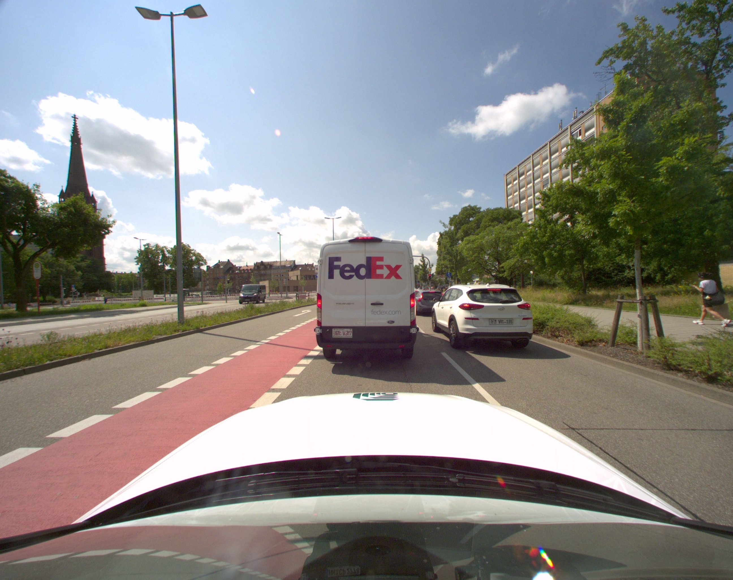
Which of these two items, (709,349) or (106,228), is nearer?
(709,349)

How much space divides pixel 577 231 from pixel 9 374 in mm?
11757

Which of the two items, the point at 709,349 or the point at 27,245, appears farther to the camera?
the point at 27,245

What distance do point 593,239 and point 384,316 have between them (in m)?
5.13

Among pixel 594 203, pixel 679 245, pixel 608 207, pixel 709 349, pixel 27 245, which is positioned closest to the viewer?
pixel 709 349

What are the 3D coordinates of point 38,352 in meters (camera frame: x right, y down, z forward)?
(-7.12, 1.34, 5.86)

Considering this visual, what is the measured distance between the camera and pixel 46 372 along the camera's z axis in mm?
5264

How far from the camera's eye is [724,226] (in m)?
12.6

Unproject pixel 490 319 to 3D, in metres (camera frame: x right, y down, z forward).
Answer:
(2.77, 0.71, 6.38)

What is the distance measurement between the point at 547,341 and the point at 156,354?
9.98m

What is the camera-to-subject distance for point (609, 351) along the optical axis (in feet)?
19.3

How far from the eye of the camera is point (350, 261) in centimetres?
535

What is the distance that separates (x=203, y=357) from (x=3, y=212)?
1092 inches

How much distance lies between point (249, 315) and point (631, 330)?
14.9 m

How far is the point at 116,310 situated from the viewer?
22.7 metres

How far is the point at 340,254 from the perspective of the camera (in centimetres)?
539

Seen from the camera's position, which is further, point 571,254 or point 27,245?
point 27,245

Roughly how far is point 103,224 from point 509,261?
38.0 meters

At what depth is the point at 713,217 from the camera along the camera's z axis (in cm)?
1200

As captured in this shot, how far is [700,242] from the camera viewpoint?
40.1 feet

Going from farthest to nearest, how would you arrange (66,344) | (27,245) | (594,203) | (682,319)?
(27,245)
(682,319)
(66,344)
(594,203)

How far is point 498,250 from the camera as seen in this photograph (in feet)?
104

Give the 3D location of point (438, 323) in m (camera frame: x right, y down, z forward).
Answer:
(2.24, 1.15, 9.21)
